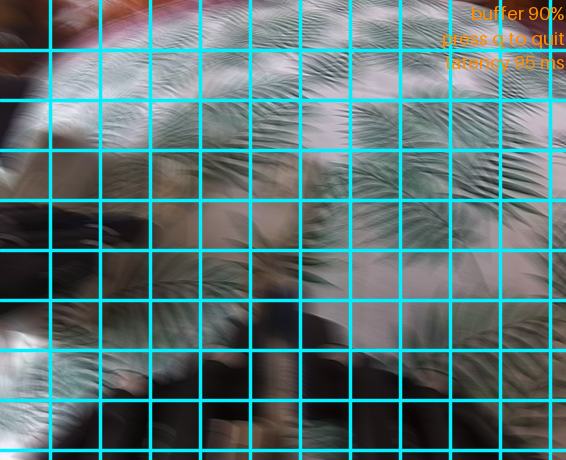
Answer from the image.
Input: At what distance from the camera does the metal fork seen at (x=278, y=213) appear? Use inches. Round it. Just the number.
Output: 6
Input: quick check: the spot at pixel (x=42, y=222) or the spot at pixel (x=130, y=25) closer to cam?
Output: spot at pixel (x=42, y=222)
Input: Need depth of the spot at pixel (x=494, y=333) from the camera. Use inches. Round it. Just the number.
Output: 5
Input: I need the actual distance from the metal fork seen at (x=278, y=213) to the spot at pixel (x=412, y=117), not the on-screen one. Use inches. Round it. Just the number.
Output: 7
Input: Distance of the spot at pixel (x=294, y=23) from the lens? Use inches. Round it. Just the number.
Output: 15
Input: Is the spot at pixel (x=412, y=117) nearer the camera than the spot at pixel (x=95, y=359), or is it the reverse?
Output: spot at pixel (x=95, y=359)
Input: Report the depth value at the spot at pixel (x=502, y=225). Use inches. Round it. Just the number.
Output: 7
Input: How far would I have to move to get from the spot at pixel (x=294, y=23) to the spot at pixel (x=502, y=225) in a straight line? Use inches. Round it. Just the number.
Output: 15
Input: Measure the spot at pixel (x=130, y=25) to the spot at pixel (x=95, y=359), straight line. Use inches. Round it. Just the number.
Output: 54
